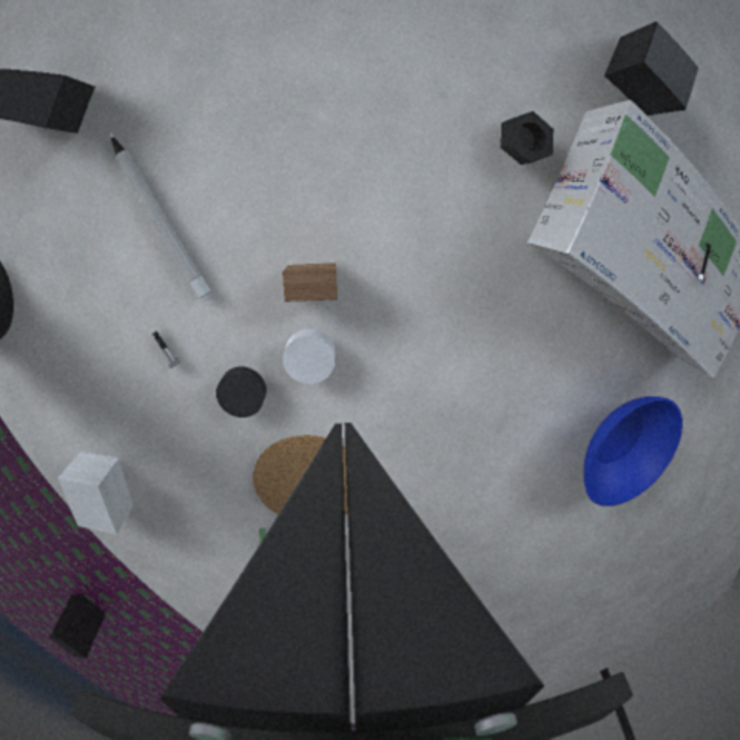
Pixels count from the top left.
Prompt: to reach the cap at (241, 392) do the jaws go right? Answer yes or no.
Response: no

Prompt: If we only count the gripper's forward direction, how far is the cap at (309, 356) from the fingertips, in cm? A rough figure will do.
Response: 13

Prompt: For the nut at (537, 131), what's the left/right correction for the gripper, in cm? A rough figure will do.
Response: right 13

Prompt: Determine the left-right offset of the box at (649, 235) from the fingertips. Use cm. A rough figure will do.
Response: right 20

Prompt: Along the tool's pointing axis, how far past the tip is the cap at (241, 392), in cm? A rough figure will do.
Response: 13

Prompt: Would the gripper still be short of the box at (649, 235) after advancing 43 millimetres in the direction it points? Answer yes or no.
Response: yes

